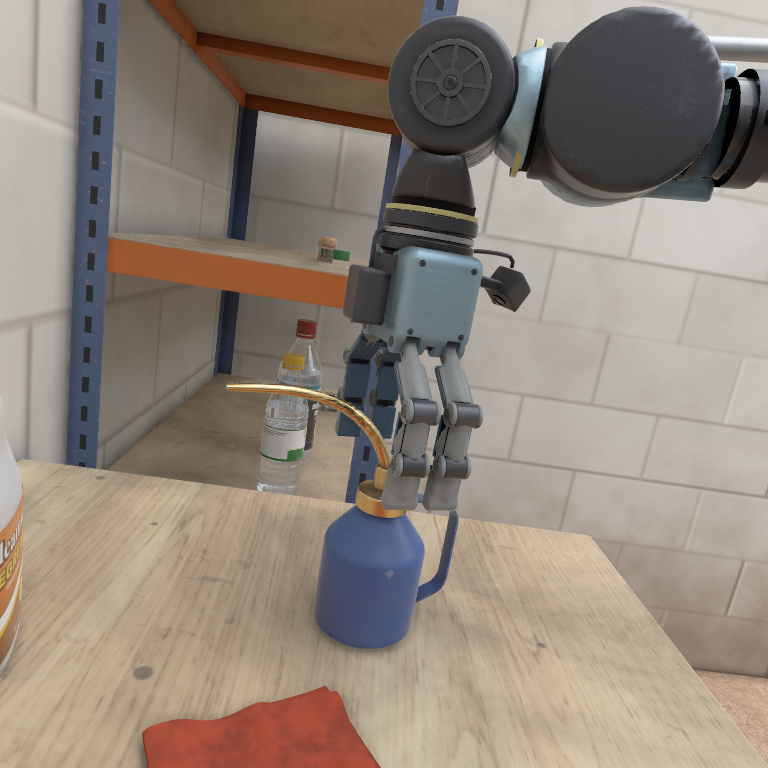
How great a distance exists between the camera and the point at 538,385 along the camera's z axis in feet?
5.487

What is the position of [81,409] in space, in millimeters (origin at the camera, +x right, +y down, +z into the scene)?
(-381, 32, 725)

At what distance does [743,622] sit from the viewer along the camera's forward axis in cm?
188.3

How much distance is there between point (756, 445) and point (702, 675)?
0.794m

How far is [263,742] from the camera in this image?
1.068ft

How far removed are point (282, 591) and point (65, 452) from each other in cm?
42.8

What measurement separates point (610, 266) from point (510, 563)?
124.3 cm

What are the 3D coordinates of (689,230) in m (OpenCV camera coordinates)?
(0.839, -0.422, 1.583)

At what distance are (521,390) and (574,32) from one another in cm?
93.7

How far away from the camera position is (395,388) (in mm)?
479

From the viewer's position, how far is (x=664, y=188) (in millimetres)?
372

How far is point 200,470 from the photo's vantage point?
0.918 meters

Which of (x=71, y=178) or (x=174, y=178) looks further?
(x=174, y=178)

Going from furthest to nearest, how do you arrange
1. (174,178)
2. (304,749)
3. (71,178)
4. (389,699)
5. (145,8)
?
(174,178), (145,8), (71,178), (389,699), (304,749)

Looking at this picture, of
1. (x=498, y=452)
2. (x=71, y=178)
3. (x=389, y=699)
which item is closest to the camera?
(x=389, y=699)

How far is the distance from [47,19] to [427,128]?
469 mm

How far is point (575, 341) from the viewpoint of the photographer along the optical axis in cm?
164.6

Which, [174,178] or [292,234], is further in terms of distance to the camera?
[292,234]

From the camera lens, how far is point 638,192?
32.9 cm

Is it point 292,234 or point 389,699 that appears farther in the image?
point 292,234

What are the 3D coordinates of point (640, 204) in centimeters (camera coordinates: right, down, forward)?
(69.5, -48.7, 156.3)

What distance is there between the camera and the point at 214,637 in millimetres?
409

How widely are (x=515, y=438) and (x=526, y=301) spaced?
0.404 meters
